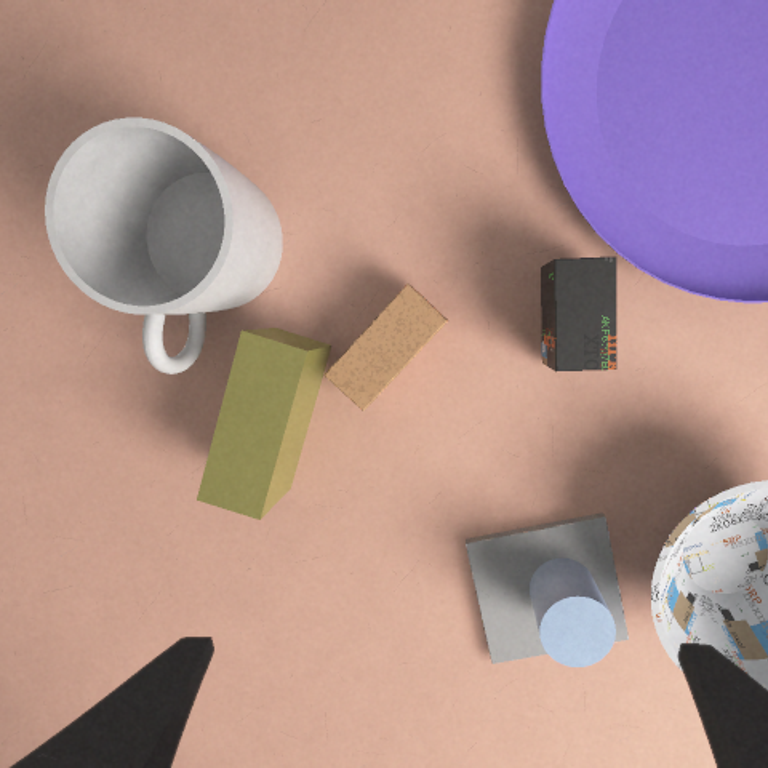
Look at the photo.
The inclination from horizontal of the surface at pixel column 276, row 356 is 0 deg.
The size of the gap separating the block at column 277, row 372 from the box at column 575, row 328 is 139 mm.
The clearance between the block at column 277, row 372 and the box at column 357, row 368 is 7 mm.
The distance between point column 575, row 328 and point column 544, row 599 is 164 mm.
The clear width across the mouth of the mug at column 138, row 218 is 88 mm.
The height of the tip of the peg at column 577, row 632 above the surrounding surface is 54 mm.
